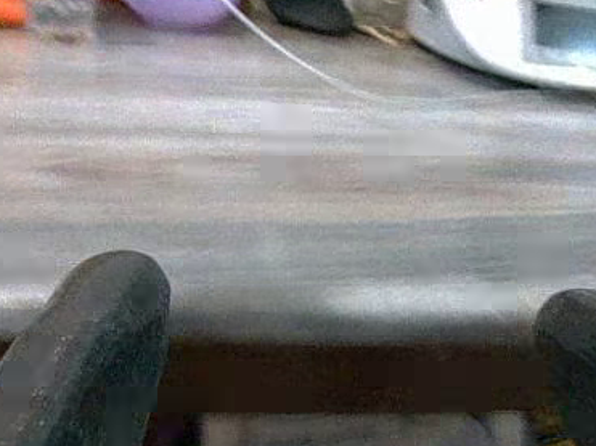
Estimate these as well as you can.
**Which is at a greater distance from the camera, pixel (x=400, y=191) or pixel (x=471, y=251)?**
pixel (x=400, y=191)

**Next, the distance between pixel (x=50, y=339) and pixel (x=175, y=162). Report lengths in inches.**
~12.1 inches

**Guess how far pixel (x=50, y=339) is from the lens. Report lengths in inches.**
~2.9 inches

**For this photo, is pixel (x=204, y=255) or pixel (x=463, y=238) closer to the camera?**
pixel (x=204, y=255)

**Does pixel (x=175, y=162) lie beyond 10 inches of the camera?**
yes

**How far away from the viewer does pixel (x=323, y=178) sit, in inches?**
~14.9 inches

